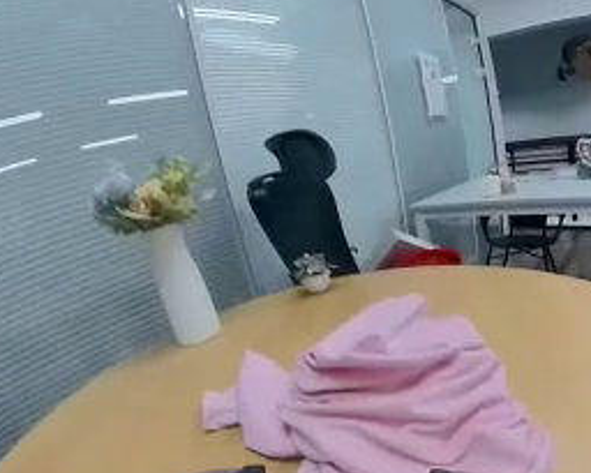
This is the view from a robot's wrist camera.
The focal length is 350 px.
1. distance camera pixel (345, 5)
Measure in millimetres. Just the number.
1771
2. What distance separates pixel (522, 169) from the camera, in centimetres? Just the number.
344.0
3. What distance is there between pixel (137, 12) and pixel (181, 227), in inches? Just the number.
36.5
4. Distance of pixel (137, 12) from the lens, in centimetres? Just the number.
110.0
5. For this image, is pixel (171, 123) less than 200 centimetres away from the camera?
Yes
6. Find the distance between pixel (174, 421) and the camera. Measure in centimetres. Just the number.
40.3
